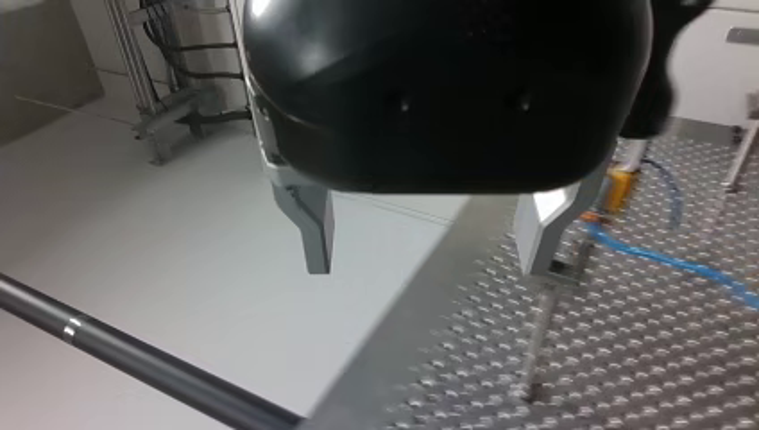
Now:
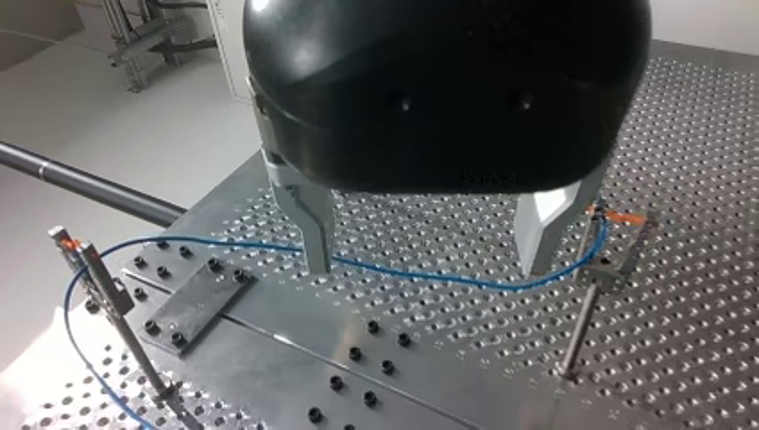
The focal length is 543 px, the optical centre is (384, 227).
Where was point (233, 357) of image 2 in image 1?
out of view
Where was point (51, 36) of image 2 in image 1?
[68, 103]
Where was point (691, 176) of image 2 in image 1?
out of view
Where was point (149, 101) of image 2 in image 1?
[173, 176]
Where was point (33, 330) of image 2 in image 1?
out of view
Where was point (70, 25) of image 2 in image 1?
[89, 92]
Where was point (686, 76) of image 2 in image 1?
out of view
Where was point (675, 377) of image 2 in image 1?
out of view
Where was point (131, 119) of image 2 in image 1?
[153, 196]
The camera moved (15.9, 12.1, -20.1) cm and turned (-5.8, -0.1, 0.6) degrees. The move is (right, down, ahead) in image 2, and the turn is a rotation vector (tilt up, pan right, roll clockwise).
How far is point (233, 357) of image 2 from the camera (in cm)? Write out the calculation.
Match in image 1: out of view, so can't triangulate
Depth ≈ 45.4 cm
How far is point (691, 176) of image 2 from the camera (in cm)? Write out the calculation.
Match in image 1: out of view, so can't triangulate
Depth ≈ 60.4 cm
